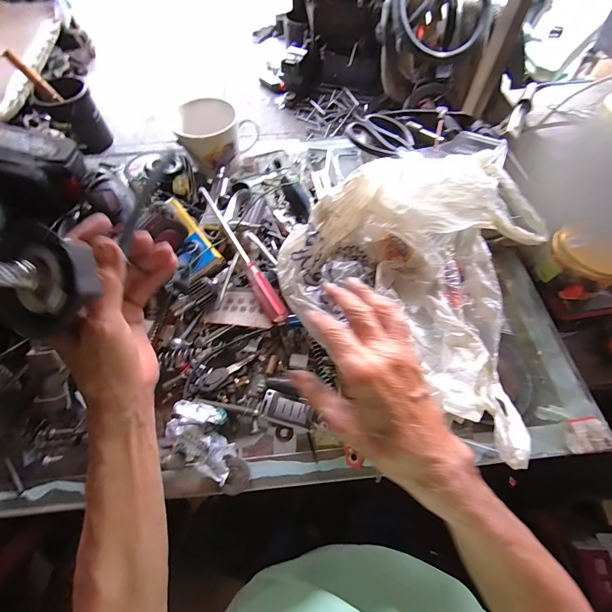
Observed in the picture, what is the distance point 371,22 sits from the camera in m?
2.162

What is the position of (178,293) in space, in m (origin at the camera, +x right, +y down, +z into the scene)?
(-0.148, -0.014, 0.359)

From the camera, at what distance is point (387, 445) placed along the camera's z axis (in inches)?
7.94

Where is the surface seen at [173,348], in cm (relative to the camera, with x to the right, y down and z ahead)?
(-15.3, 4.9, 35.6)

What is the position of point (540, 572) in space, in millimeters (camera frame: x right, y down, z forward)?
(163, 186, 215)

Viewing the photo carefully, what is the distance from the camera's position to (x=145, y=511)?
250mm

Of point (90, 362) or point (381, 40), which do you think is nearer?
point (90, 362)

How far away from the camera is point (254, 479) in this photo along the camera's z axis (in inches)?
12.21

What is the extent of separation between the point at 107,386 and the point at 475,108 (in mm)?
662

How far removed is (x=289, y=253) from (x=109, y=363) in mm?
223

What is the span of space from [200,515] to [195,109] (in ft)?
3.816

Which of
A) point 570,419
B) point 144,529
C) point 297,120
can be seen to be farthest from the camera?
point 297,120

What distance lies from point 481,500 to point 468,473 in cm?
2.0

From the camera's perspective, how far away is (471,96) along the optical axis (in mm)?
526

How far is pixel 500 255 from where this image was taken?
0.432 meters

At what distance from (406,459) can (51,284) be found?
249mm

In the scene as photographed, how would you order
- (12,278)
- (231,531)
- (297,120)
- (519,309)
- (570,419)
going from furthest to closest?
(297,120) > (231,531) > (519,309) > (570,419) > (12,278)

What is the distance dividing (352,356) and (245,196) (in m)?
0.338

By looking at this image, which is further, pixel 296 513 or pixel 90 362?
pixel 296 513

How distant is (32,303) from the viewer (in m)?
0.194

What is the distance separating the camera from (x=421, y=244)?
1.151 ft

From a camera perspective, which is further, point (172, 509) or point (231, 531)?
point (231, 531)

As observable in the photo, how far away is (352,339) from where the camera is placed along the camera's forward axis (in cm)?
22.4
